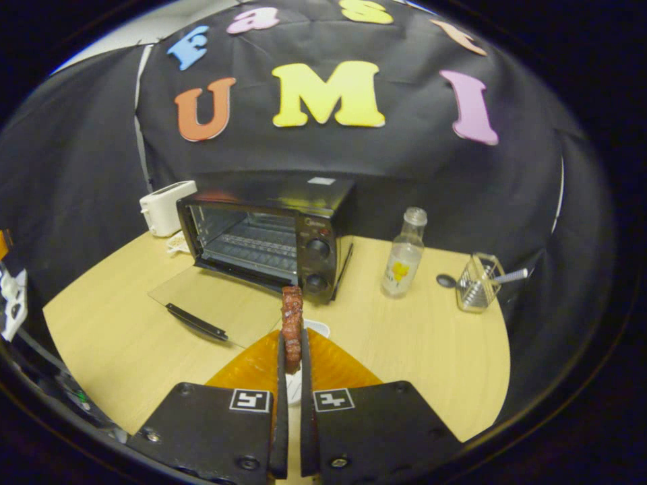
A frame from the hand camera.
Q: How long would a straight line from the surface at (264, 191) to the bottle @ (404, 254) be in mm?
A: 301
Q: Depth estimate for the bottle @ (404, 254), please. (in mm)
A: 376
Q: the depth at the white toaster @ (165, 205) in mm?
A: 613
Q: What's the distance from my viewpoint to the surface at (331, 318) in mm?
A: 372
